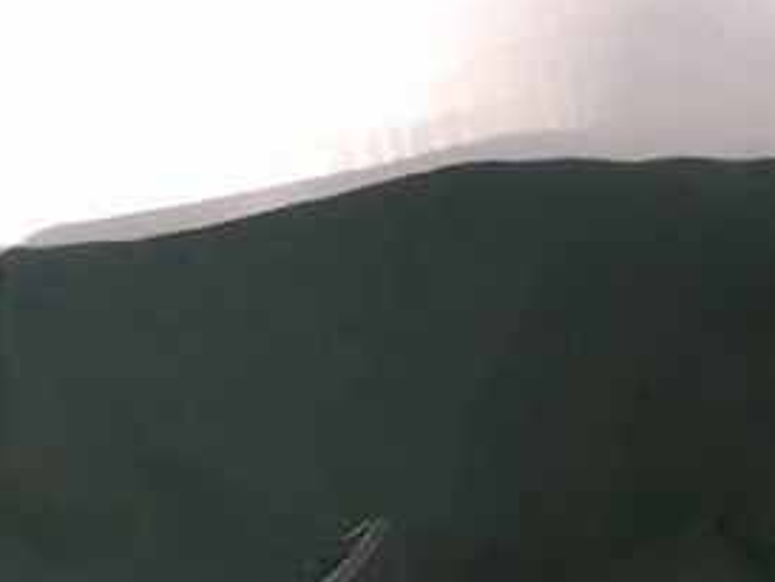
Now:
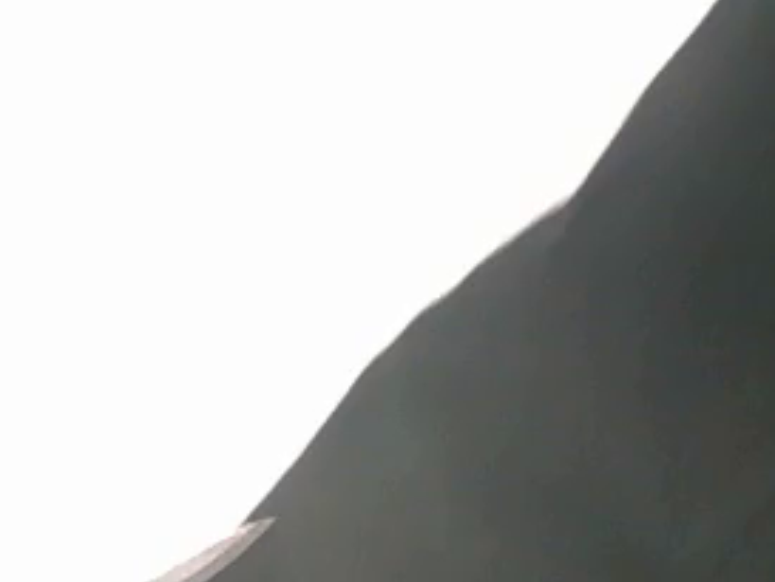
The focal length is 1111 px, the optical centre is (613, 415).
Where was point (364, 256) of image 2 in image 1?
[360, 78]
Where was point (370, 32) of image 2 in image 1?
out of view
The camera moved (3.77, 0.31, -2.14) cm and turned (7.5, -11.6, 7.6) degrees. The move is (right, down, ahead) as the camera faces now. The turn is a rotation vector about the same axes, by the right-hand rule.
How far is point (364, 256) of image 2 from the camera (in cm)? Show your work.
Same point in image 1: (360, 78)
Lens distortion: small
Corrected for the turn = (360, 78) rotated by (-7.5, 11.6, -7.6) degrees = (562, 258)
Parallax in x = 562 - 364 = 198 px
Pixels from centre = 562 - 613 = -51 px
Depth = (focal length · move right - pixels from centre · move ahead) / parallax = (1111 · 3.77 - (-51) · (-2.14)) / 198 = (4188.47 - 109.14) / 198 = 4079.33 / 198 = 20.6 cm
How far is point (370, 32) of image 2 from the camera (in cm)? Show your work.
Same point in image 1: out of view, so can't triangulate
Depth ≈ 19.4 cm
